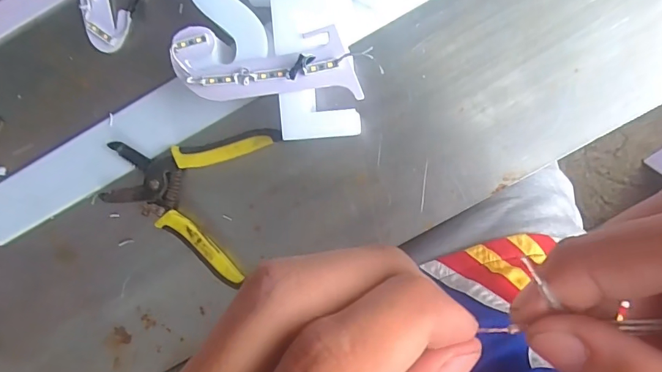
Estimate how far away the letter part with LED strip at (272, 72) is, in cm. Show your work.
Opposite edges: (171, 62), (353, 61)
Physical span across the view: about 13.0 cm
Span in pixels = sqrt((353 - 171)^2 + (62 - 61)^2) = 182 px
Focal length: about 460 px
Distance = focal length * physical span / span in pixels = 460 * 13.0 / 182 = 32.9 cm
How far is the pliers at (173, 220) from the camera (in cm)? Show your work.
Opposite edges: (109, 143), (275, 142)
Physical span across the view: about 14.0 cm
Span in pixels = sqrt((275 - 109)^2 + (143 - 142)^2) = 166 px
Distance = focal length * physical span / span in pixels = 460 * 14.0 / 166 = 38.8 cm
